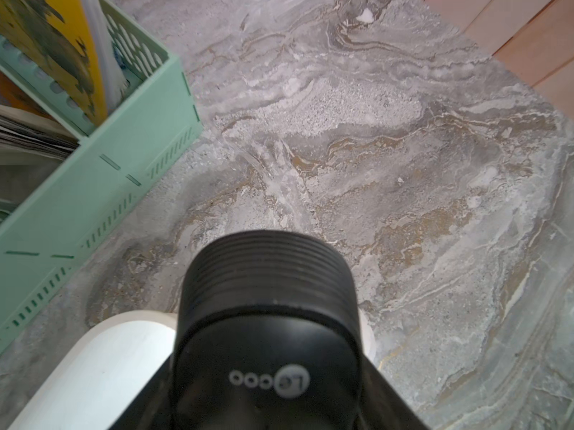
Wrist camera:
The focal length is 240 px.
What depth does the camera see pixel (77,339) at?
19.3 cm
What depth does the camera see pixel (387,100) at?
28.8 cm
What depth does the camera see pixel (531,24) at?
33.2 cm
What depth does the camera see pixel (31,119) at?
14.4 cm
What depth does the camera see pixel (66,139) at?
16.3 cm
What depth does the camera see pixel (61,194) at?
13.9 cm
